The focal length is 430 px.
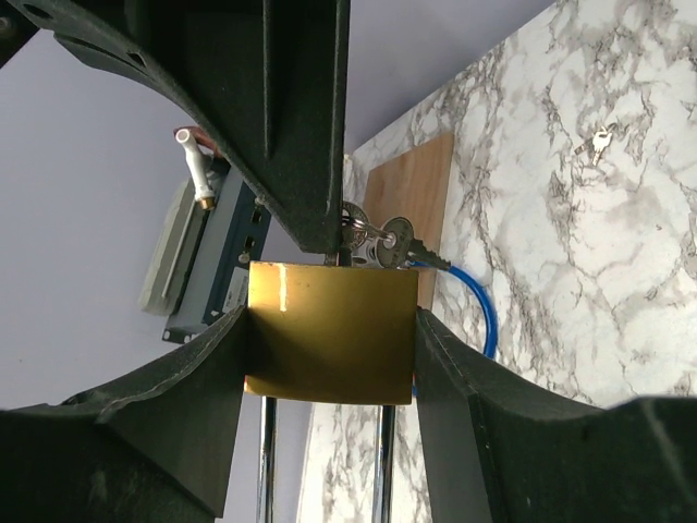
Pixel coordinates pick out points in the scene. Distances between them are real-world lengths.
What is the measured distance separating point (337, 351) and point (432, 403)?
0.132 feet

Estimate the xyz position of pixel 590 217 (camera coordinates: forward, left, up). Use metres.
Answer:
(0.483, -0.273, 0.056)

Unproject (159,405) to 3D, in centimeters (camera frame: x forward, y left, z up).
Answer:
(7.2, 3.3, -2.4)

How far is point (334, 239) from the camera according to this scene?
0.456 feet

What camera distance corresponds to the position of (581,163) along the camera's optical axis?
51.6 cm

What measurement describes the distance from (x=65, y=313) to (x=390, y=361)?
0.65 m

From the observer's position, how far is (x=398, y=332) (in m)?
0.14

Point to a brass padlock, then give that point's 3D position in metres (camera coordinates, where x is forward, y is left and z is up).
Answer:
(328, 360), at (0.138, 0.007, -0.030)

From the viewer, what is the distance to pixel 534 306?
506mm

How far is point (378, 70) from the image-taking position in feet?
2.73

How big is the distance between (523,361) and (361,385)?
1.353 feet

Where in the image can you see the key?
(394,234)

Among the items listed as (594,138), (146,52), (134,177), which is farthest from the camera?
(134,177)

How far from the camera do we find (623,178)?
467 mm

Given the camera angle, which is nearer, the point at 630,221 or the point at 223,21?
the point at 223,21

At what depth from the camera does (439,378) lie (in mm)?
100

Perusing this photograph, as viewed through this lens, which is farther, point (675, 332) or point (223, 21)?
point (675, 332)

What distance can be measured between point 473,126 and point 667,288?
40.5cm

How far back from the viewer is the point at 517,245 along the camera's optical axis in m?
0.55
